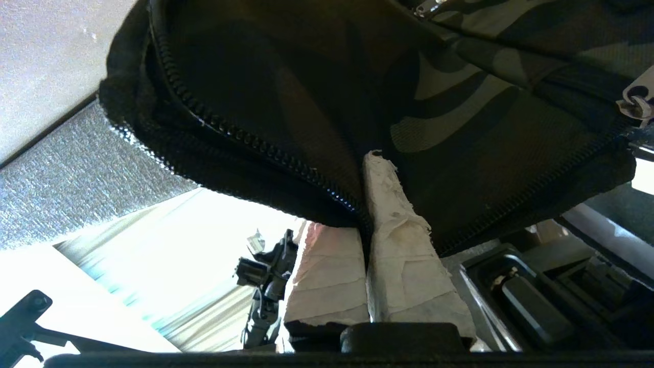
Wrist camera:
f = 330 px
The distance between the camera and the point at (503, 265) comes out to 46 centimetres.
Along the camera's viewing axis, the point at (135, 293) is 277 centimetres out.
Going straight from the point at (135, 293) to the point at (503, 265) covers 308 centimetres.
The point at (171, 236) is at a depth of 265 centimetres.
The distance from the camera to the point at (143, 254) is 269 centimetres.
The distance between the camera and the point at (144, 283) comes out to 277 centimetres.
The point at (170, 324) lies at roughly 295 centimetres from the camera.
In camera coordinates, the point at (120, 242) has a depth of 263 centimetres.
